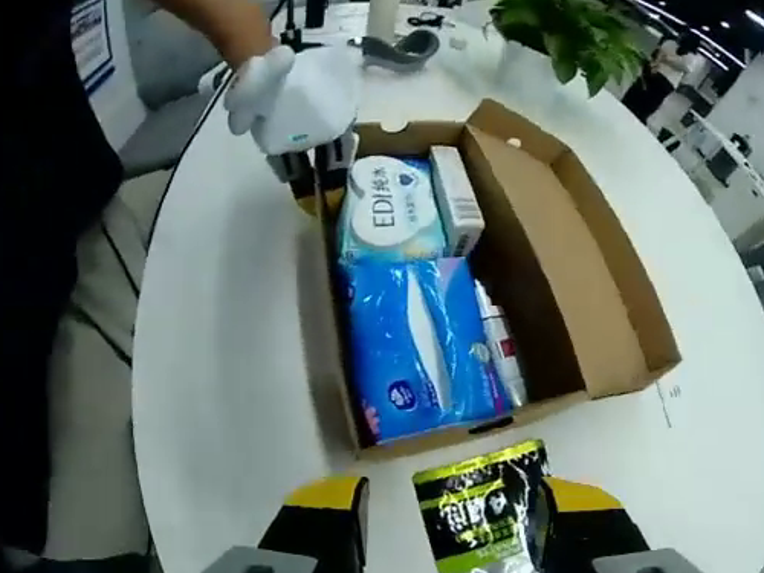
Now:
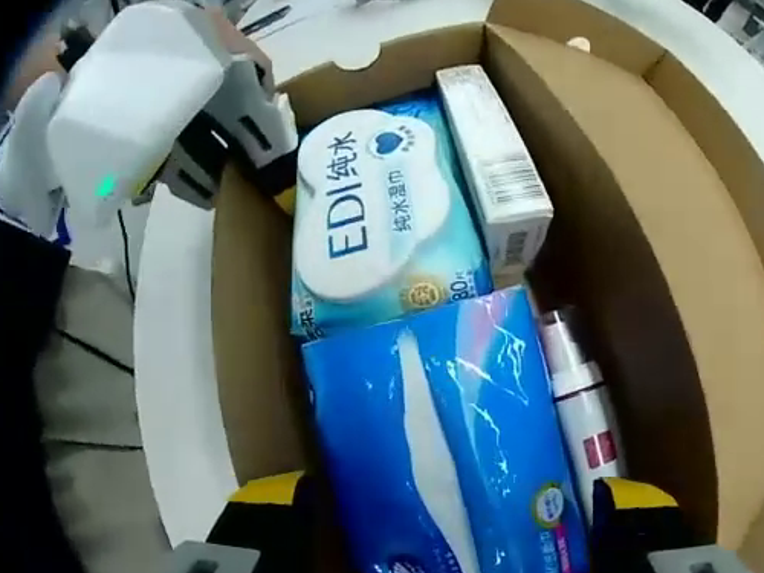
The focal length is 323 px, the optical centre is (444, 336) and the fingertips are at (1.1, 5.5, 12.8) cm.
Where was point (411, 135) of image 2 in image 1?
[417, 179]
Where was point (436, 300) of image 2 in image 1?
[423, 257]
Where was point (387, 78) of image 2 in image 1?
[405, 142]
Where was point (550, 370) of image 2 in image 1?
[478, 305]
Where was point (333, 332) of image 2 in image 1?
[366, 262]
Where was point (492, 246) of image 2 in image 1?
[451, 239]
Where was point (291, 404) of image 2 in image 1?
[332, 296]
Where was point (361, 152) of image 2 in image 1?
[391, 179]
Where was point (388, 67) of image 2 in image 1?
[408, 136]
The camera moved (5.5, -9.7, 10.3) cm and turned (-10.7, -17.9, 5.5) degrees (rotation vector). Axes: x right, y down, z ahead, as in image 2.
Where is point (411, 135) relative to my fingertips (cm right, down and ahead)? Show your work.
Same point in image 1: (417, 179)
Lens distortion: large, but it has little effect on this depth
With the camera's turn undone = (417, 179) rotated by (10.7, 17.9, -5.5) degrees = (502, 91)
Shift in x = 502 - 411 = 91 px
Pixels from centre = 502 - 444 = 58 px
Depth = (focal length · move right - pixels from centre · move ahead) / shift = (323 · 5.5 - 58 · 10.3) / 91 = (1776.5 - 597.4) / 91 = 1179.1 / 91 = 13.0 cm
Right of the camera ≈ -1.6 cm
Down from the camera ≈ -9.5 cm
Offset = (right, down, depth) - fingertips = (-1.6, -9.5, 13.0) - (1.1, 5.5, 12.8) = (-2.7, -15.0, 0.2) cm
Between the fingers? no
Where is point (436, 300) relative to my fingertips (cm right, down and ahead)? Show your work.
Same point in image 1: (423, 257)
Lens distortion: small
With the camera's turn undone = (423, 257) rotated by (10.7, 17.9, -5.5) degrees = (516, 183)
Shift in y = 183 - 300 = -117 px
Pixels from centre = 183 - 336 = -153 px
Depth = (focal length · move down - pixels from centre · move ahead) / shift = (323 · (-9.7) - (-153) · 10.3) / (-117) = (-3133.1 - (-1575.9)) / (-117) = -1557.2 / (-117) = 13.3 cm
Right of the camera = (x - centre x) · depth / focal length = (436 - 444) · 13.3 / 323 = -0.3 cm
Down from the camera = (y - centre y) · depth / focal length = (300 - 336) · 13.3 / 323 = -1.5 cm
Offset = (right, down, depth) - fingertips = (-0.3, -1.5, 13.3) - (1.1, 5.5, 12.8) = (-1.4, -7.0, 0.5) cm
Between the fingers? no
